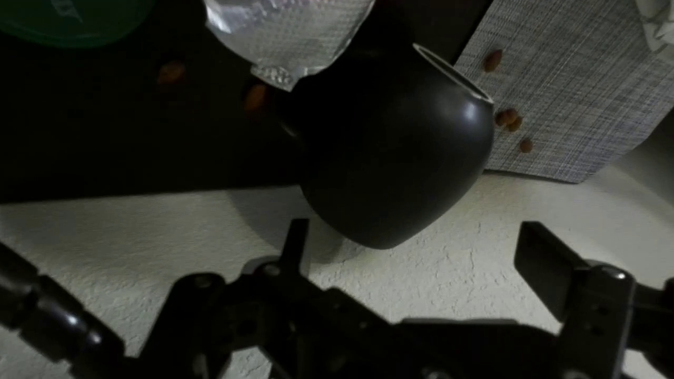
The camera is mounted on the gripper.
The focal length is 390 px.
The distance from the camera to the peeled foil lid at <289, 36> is 146 mm.
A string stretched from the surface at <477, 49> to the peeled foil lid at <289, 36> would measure 183 mm.
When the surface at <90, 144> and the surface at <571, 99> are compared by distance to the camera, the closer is the surface at <90, 144>.
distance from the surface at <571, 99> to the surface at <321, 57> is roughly 302 mm
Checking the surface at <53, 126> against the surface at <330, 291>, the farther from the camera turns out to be the surface at <53, 126>.
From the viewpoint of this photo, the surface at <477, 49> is 278 mm away.
